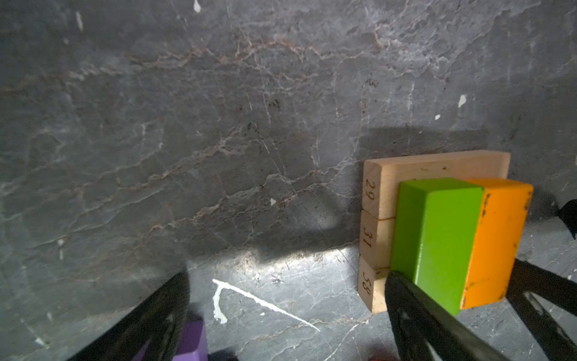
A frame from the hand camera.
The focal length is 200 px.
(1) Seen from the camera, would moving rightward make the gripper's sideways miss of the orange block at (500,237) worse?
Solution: no
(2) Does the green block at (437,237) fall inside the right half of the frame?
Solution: yes
